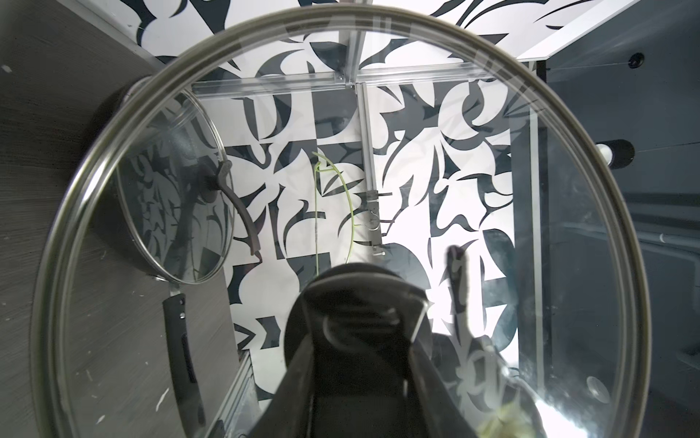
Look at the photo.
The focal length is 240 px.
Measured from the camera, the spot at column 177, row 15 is 414 mm away.
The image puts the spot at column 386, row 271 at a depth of 91 mm.
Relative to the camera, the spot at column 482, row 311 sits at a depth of 837 mm.
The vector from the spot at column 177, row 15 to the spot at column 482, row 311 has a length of 1056 mm.
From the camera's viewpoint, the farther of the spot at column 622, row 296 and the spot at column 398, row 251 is the spot at column 398, row 251.
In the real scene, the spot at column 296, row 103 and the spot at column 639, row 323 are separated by 740 mm, point to point.
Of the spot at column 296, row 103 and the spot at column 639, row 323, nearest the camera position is the spot at column 639, row 323.
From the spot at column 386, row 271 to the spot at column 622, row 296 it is 127 mm.
